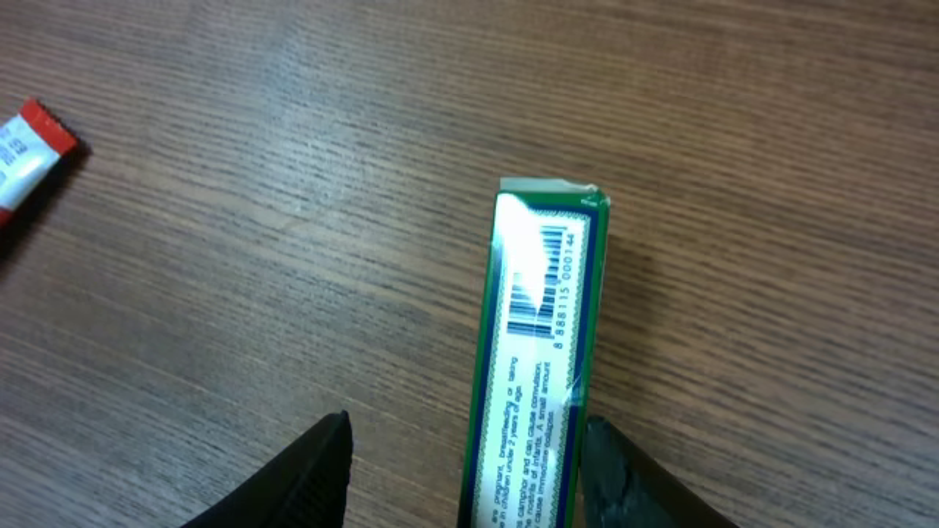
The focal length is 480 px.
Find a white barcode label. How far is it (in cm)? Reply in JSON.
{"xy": [543, 235], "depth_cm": 9.8}
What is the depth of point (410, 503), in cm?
13.2
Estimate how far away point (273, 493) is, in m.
0.062
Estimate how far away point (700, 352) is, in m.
0.124
